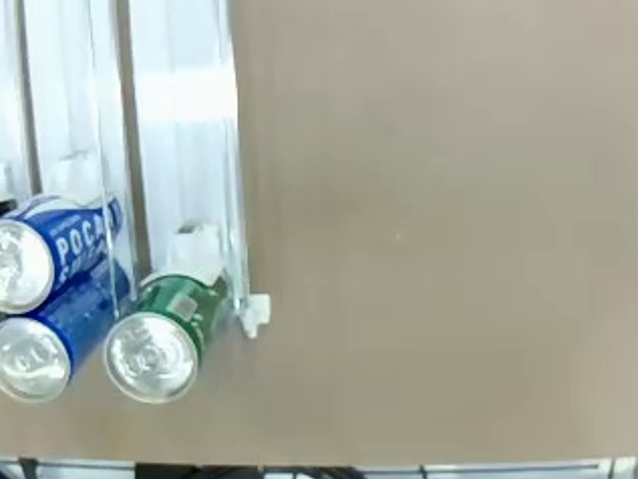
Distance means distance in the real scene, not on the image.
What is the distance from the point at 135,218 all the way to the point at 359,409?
0.215 m

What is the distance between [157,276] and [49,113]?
14.3cm

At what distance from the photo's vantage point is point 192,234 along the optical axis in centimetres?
48.2

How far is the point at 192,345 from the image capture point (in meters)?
0.376

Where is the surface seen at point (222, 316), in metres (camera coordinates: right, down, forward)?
(-0.065, 0.052, 0.488)

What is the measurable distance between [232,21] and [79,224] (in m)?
0.168

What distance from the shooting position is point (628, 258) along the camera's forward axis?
502 mm

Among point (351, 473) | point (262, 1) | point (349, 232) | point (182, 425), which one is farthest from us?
point (351, 473)

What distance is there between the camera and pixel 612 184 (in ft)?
1.605

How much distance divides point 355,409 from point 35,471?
0.387 m

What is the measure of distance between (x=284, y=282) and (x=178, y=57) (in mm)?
172

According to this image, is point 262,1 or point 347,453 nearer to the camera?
point 262,1

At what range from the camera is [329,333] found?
522mm

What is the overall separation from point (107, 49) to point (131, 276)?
0.524 ft

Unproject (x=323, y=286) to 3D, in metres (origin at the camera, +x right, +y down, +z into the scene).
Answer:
(0.003, 0.033, 0.514)

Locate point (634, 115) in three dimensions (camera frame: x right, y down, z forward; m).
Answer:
(0.220, -0.089, 0.477)

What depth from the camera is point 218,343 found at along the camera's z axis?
527mm

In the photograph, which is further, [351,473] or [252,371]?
[351,473]

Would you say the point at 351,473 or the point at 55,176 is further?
the point at 351,473

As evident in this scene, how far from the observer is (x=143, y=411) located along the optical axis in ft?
1.785

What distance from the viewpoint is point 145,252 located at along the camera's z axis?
50.4 centimetres

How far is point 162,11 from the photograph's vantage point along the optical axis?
0.463 m

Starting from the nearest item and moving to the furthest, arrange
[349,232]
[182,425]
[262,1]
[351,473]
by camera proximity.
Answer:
[262,1]
[349,232]
[182,425]
[351,473]
